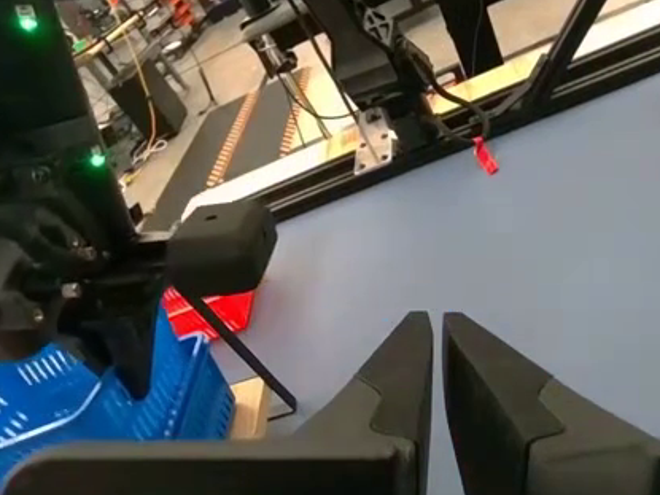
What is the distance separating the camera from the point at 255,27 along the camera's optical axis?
100.0 centimetres

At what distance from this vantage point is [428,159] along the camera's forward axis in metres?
0.618

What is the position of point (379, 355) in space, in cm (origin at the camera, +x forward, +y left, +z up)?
(8.1, -0.8, -1.7)

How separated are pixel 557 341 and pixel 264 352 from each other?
0.905 feet

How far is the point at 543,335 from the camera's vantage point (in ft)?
1.204

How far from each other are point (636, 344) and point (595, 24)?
49.1 centimetres

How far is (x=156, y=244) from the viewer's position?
0.275 metres

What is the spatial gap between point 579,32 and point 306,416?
1.527 ft

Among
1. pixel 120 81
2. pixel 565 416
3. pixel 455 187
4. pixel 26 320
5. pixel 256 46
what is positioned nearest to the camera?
pixel 565 416

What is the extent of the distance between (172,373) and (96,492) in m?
0.330

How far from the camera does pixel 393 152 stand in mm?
632

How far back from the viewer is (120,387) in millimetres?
301

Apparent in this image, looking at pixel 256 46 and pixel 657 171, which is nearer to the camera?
pixel 657 171

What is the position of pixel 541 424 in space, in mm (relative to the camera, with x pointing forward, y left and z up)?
(59, -25, -21)

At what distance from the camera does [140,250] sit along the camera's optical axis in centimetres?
27.4

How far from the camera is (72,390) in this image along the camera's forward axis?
1.342 ft

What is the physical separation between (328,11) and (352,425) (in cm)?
50.4

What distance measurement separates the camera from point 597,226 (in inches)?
16.33

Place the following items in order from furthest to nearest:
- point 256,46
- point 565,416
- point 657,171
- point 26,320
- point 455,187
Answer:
point 256,46
point 455,187
point 657,171
point 26,320
point 565,416

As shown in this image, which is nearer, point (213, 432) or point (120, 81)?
point (213, 432)

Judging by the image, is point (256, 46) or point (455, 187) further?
point (256, 46)

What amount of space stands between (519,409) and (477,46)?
3.358ft

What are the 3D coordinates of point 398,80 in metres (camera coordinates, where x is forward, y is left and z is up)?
(0.543, -0.074, 0.178)
